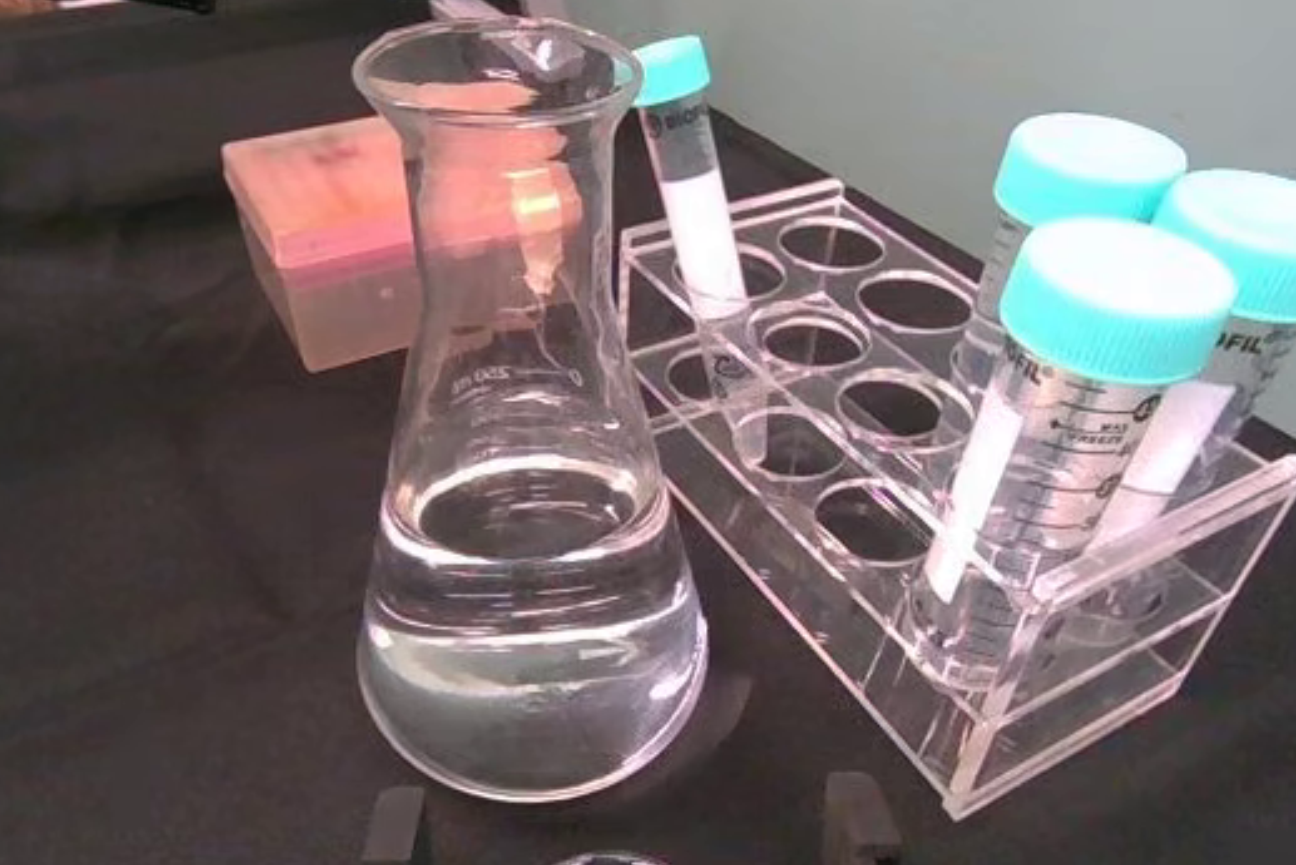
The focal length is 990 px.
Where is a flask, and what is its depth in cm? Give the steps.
Pixel: (532, 495)
Edge pixels: (527, 21), (533, 800)
Size in the image = sqrt((533 - 527)**2 + (800 - 21)**2) = 779 px
Real size ~ 15.7 cm
Depth = focal length * real size / size in the image = 990 * 15.7 / 779 = 20.0 cm
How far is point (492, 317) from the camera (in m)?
0.161
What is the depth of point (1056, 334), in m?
0.158
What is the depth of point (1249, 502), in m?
0.194
